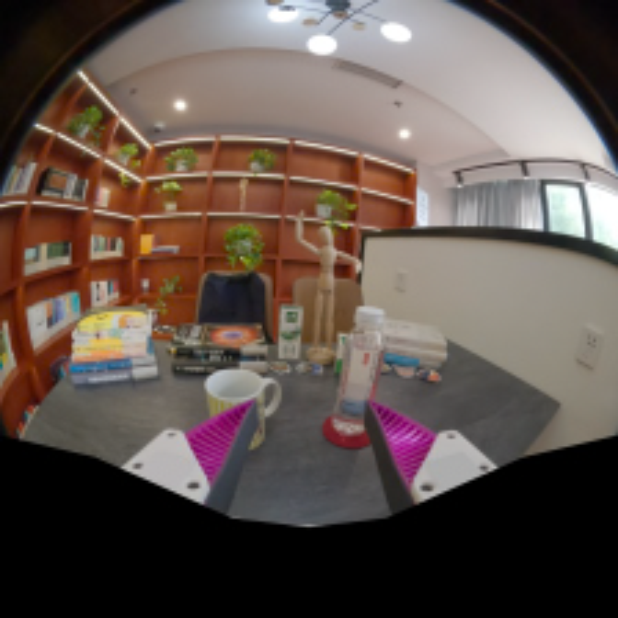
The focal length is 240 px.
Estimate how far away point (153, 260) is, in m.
2.295
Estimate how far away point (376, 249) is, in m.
1.371
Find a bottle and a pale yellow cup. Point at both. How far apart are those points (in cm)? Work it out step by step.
Bottle: at (362, 351), depth ≈ 29.1 cm
Pale yellow cup: at (227, 390), depth ≈ 31.4 cm
Difference in the image plane ≈ 19.3 cm
Depth difference = 31.4 - 29.1 = 2.3 cm
Total distance = sqrt(difference in the image plane^2 + depth difference^2) = sqrt(19.3^2 + 2.3^2) = 19.4 cm
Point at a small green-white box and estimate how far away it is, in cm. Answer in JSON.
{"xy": [291, 315], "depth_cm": 56.1}
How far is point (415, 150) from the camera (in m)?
2.183
